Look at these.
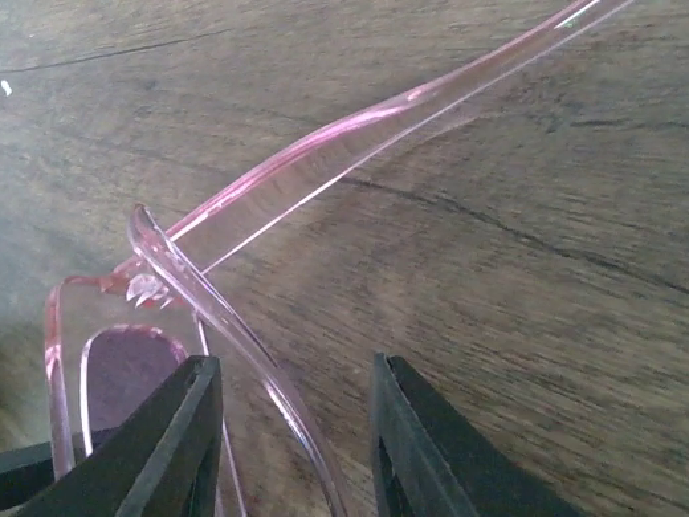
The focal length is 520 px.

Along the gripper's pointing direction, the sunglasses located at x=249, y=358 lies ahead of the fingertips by 0.9 inches.
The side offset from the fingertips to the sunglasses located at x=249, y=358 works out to 0.4 inches to the left.
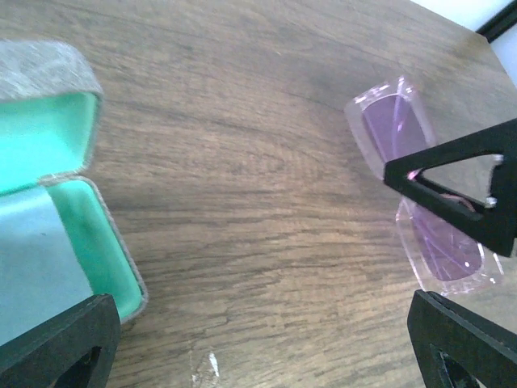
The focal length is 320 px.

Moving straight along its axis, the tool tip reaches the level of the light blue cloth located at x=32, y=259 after 1.1 inches.
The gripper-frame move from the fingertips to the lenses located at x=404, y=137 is 3.7 inches to the right, 0.8 inches up and 5.3 inches forward.
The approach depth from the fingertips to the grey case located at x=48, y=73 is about 0.6 inches.
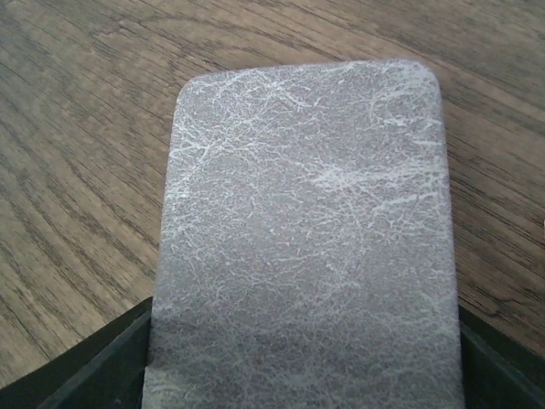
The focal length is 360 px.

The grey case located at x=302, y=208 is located 1.4 inches from the end effector's fingertips.
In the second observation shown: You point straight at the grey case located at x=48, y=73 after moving 2.2 inches to the left and 2.6 inches up.
